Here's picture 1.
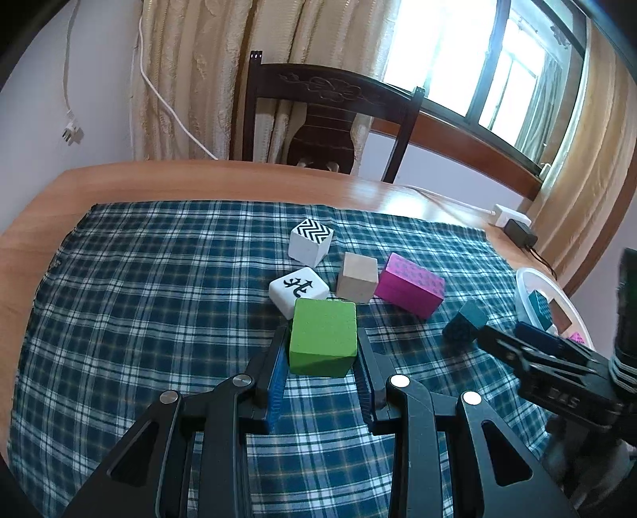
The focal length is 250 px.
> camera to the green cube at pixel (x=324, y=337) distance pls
~0.105 metres.
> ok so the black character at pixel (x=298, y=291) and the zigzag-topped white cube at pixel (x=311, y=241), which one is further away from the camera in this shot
The zigzag-topped white cube.
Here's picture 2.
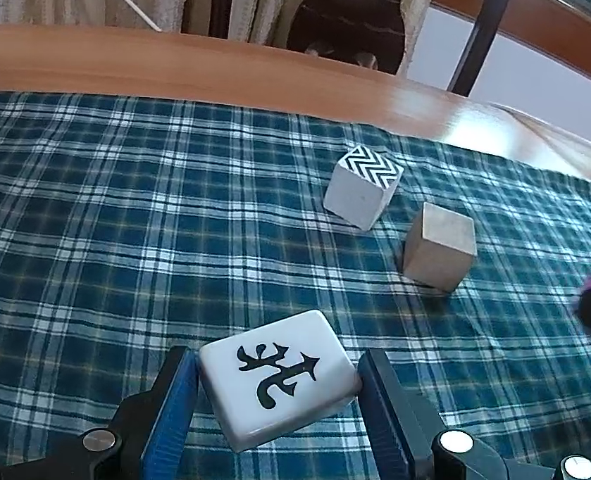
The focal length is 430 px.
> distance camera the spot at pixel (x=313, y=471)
~0.136 metres.
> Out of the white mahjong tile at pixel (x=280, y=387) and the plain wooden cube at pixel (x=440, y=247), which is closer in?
The white mahjong tile.
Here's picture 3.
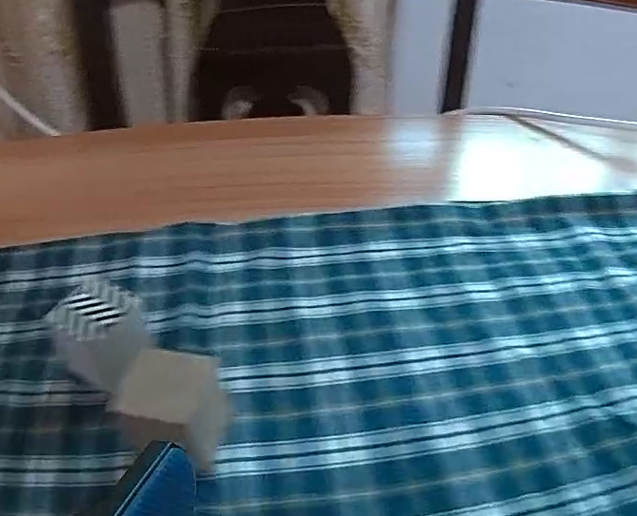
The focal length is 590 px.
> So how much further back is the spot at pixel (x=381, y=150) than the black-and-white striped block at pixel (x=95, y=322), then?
~0.181 metres.
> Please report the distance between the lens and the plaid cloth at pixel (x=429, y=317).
~0.257 metres.
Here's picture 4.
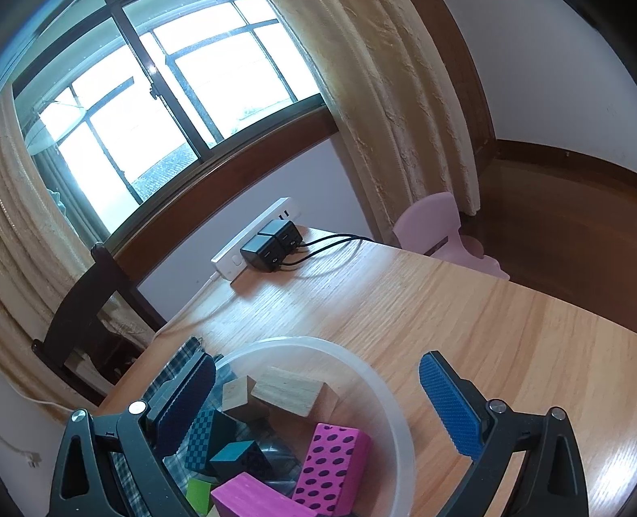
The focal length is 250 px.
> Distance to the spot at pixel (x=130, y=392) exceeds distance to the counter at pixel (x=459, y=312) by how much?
~0.123 metres.
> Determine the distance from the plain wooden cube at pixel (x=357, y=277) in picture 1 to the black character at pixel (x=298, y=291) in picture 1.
~0.048 metres.
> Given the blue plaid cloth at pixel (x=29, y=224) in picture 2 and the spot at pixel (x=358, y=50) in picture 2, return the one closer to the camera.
The blue plaid cloth at pixel (x=29, y=224) in picture 2.
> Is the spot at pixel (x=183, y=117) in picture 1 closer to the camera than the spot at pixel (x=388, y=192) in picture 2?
No.
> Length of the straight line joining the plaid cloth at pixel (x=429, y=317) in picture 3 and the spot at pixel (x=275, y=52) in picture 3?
~0.383 metres.
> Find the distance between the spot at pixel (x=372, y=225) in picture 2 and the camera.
~0.237 metres.
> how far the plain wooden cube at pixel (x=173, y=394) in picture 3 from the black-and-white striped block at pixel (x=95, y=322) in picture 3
~0.052 metres.
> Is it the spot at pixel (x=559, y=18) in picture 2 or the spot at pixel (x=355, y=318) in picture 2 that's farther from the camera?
The spot at pixel (x=559, y=18) in picture 2.
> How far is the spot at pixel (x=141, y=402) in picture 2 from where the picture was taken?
~0.086 metres.
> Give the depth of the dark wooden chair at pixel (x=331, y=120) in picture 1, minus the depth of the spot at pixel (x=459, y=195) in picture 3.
0.134 metres.
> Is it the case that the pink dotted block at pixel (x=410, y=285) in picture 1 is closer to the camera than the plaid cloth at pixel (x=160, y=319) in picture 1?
No.
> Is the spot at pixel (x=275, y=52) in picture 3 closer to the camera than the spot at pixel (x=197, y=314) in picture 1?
No.
